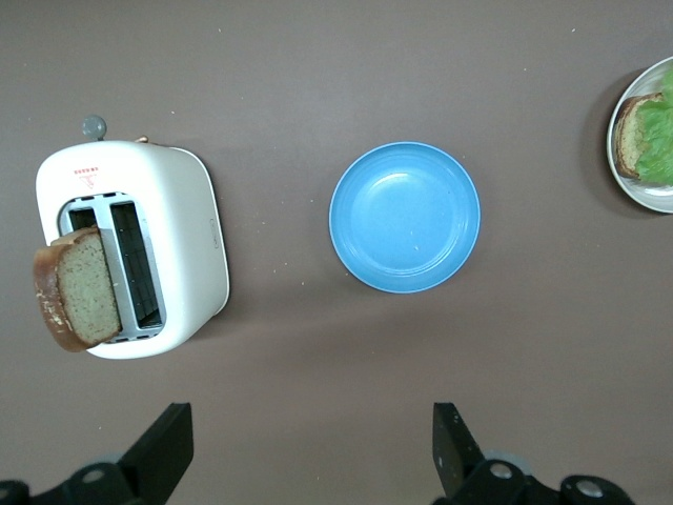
- Which image direction, left or right, takes a centred tool away from the toaster?
= right
- Is the toaster closer to the left or right edge of the photo?
= left
